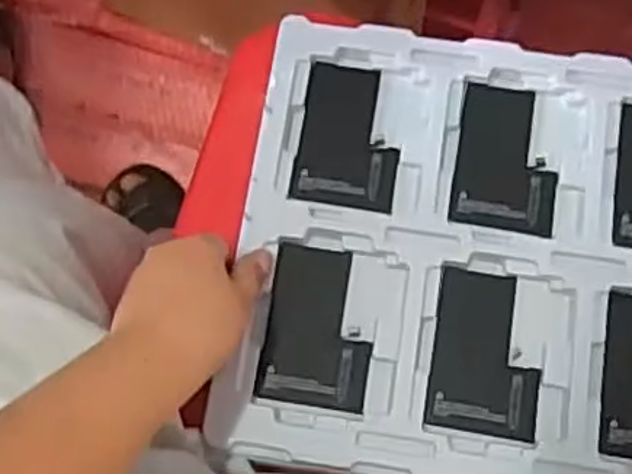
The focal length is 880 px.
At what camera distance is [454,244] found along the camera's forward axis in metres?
0.531

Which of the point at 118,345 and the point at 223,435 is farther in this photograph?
the point at 223,435

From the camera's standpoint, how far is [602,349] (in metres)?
0.512

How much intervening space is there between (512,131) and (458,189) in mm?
55

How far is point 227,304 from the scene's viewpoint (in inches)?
17.88

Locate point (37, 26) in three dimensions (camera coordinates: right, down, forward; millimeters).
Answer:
(-351, -264, 1102)

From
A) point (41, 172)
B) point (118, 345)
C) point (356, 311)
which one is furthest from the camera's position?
point (41, 172)

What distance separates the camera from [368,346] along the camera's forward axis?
0.519 m

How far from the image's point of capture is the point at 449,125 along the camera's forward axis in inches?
21.87

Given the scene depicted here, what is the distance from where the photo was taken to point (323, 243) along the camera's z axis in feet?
1.755

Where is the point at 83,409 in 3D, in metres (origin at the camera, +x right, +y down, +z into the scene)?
(-0.097, 0.072, 0.366)

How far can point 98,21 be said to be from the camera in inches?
43.10

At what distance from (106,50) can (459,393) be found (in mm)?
756

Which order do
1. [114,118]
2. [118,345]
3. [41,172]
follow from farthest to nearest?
[114,118] → [41,172] → [118,345]

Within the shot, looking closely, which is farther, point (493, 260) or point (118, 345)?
point (493, 260)

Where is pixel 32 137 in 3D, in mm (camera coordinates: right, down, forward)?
(-205, -72, 632)

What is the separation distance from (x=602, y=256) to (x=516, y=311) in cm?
6.1

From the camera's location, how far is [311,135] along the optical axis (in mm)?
559

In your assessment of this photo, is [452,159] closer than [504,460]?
No

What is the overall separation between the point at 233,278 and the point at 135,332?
0.078m

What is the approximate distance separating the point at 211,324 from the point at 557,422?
0.210 meters

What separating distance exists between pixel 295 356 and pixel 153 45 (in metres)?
0.681

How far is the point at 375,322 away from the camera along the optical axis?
522 millimetres
